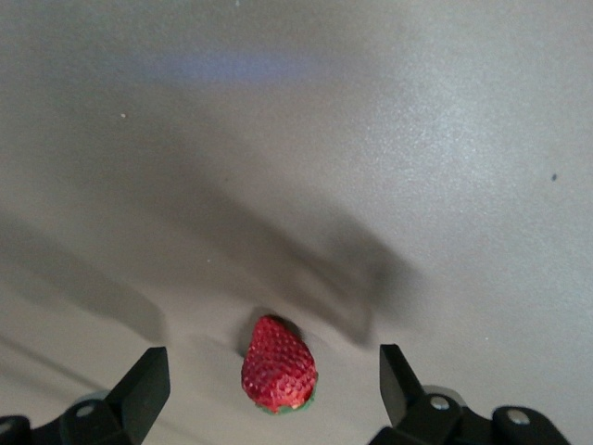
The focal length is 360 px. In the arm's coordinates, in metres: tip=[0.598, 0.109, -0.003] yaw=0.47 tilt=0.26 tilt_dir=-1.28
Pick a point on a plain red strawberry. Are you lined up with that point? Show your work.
Plain red strawberry: at (279, 375)
Where the gripper would land: (275, 354)
Gap right in the picture ~ 0.005 m
Gap up in the picture ~ 0.011 m, after correcting for the viewing angle (in raw pixels, the point is below the landing spot)
Picture right, in the arm's axes = (cos(yaw), sin(yaw)) = (cos(0.47), sin(0.47)) = (0.892, 0.453)
Picture up, in the arm's axes = (-sin(yaw), cos(yaw)) = (-0.453, 0.892)
Move = gap right * picture right + gap up * picture up = 0.005 * (0.892, 0.453) + 0.011 * (-0.453, 0.892) = (-0.001, 0.012) m
Target = tip + move = (0.598, 0.109) + (-0.001, 0.012) = (0.597, 0.121) m
Distance to move = sqrt((-0.001)**2 + 0.012**2) = 0.012 m
Lined up (within 0.02 m)? 0.012 < 0.02, so yes
